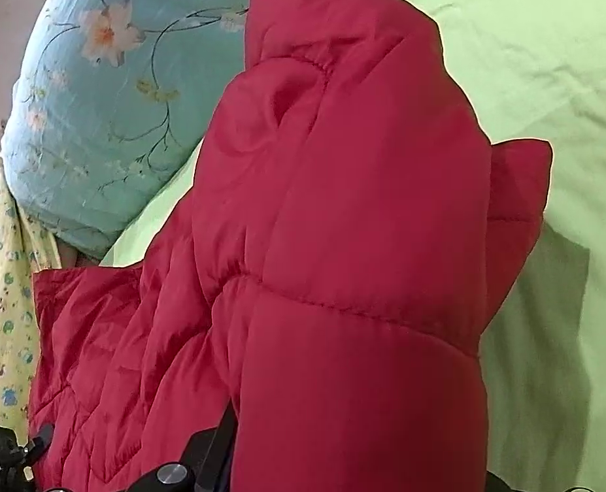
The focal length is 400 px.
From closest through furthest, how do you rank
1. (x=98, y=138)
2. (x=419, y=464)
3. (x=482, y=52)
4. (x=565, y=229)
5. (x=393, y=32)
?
(x=419, y=464) < (x=393, y=32) < (x=565, y=229) < (x=482, y=52) < (x=98, y=138)

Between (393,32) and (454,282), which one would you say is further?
(393,32)

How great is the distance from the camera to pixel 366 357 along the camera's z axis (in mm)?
69

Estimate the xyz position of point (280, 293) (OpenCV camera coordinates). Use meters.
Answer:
(-0.005, 0.010, 0.085)

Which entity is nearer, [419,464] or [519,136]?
[419,464]

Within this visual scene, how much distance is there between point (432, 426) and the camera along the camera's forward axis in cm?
6.5

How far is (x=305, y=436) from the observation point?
6.6 centimetres

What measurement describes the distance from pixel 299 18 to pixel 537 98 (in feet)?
0.576

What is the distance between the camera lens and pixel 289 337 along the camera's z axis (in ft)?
0.254

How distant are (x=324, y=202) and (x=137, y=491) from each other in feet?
0.239

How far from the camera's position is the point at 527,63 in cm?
22.9

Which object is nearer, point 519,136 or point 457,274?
point 457,274

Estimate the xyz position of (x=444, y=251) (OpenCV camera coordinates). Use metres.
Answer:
(0.028, 0.001, 0.077)

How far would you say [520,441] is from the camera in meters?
0.143

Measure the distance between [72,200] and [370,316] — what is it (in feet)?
2.689

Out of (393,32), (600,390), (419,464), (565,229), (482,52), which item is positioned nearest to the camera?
(419,464)

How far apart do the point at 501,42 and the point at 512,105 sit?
0.064 metres

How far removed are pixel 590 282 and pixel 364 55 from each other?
0.466 feet

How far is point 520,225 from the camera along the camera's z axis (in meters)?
0.116

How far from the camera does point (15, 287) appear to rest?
67.6 cm

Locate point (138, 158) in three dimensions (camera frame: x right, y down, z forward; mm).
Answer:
(-278, -154, 638)

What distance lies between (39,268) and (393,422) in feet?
3.020

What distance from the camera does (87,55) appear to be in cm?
47.2
